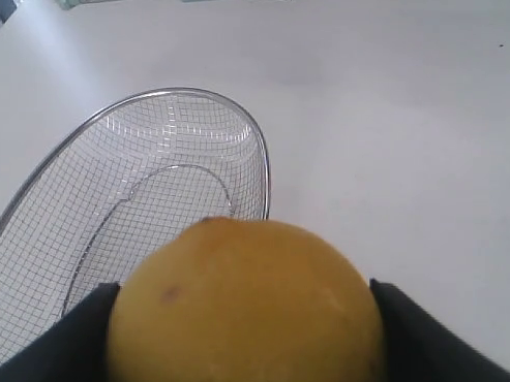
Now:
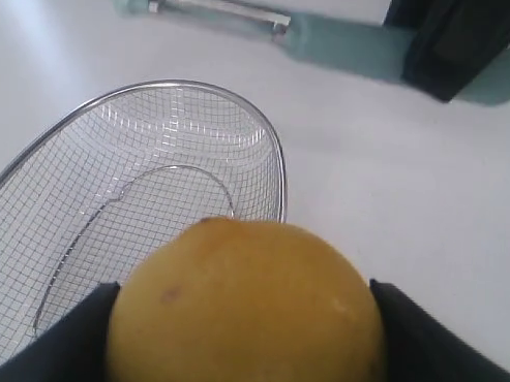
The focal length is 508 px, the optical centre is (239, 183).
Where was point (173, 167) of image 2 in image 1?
[175, 167]
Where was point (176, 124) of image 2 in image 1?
[174, 127]
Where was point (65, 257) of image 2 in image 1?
[85, 254]
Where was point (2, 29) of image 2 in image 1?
[17, 49]
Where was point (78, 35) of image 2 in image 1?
[85, 49]
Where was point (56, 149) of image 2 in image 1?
[69, 159]
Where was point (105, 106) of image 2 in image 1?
[108, 117]
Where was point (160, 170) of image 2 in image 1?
[164, 170]
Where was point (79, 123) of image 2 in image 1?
[87, 134]
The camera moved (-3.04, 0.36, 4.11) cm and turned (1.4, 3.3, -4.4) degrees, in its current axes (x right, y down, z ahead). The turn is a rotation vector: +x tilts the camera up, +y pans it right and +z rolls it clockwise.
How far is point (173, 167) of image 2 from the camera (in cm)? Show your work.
Match in image 1: (175, 167)
Lens distortion: small
Without the rotation = (175, 167) rotated by (-1.4, -3.3, 4.4) degrees = (146, 173)
Parallax in x = 146 - 173 = -27 px
Pixels from centre = 146 - 239 = -93 px
Depth = (focal length * move right - pixels from centre * move ahead) / parallax = (508 * (-3.04) - (-93) * 4.11) / (-27) = (-1544.32 - (-382.23)) / (-27) = -1162.09 / (-27) = 43.0 cm
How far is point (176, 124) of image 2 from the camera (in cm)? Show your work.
Match in image 1: (174, 127)
Lens distortion: small
Without the rotation = (174, 127) rotated by (-1.4, -3.3, 4.4) degrees = (148, 133)
Parallax in x = 148 - 176 = -28 px
Pixels from centre = 148 - 239 = -91 px
Depth = (focal length * move right - pixels from centre * move ahead) / parallax = (508 * (-3.04) - (-91) * 4.11) / (-28) = (-1544.32 - (-374.01)) / (-28) = -1170.31 / (-28) = 41.8 cm
